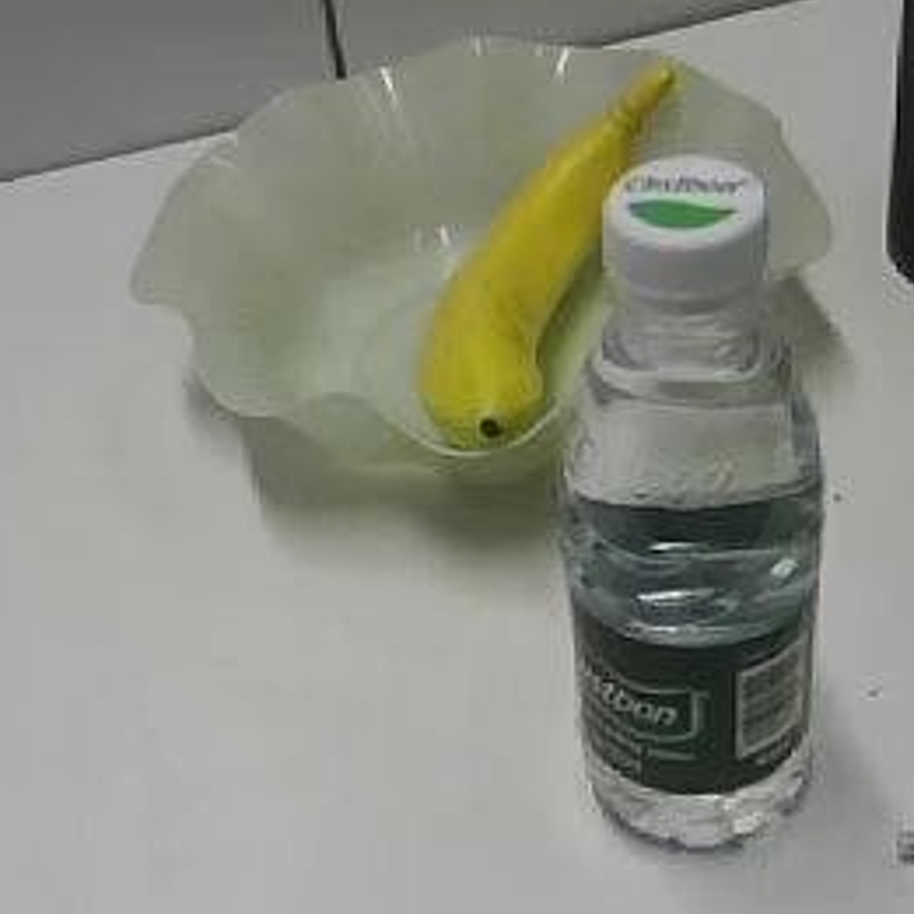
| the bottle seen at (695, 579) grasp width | 0.05 m |
